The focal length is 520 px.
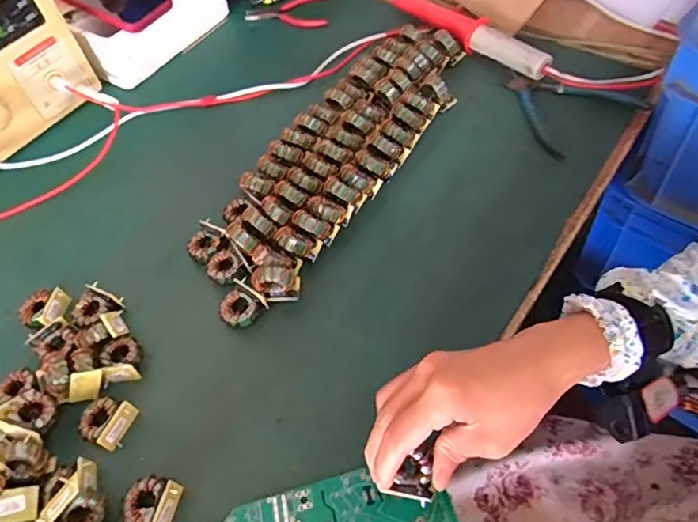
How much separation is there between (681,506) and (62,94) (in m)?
0.76

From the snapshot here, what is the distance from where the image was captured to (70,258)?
528 mm

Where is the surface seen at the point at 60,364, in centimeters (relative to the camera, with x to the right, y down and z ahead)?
(-23.2, 8.3, 41.4)

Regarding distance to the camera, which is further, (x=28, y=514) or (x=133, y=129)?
(x=133, y=129)

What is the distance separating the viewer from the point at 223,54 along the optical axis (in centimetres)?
72.7

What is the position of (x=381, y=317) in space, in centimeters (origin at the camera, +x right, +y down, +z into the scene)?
(2.8, 4.9, 45.3)

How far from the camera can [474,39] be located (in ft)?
2.04

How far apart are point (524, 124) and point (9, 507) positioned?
1.856 ft

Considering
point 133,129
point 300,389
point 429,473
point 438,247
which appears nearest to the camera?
point 429,473

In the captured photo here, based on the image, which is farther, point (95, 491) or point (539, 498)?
point (539, 498)

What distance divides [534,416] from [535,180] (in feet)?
0.91

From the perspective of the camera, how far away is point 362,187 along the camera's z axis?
513 millimetres

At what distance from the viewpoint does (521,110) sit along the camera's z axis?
569mm

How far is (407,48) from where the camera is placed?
0.62 meters

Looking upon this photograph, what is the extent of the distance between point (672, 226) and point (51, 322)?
0.63 meters

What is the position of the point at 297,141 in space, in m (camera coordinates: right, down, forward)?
(-0.055, -0.128, 0.550)

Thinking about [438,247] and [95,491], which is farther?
[438,247]

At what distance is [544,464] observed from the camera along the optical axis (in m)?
0.51

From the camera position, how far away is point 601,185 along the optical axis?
0.51 m

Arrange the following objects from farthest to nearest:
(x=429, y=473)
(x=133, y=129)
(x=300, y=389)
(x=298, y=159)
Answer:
(x=133, y=129) → (x=298, y=159) → (x=300, y=389) → (x=429, y=473)

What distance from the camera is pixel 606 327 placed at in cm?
33.5

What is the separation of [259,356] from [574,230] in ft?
1.01

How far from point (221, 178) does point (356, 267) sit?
0.19 meters
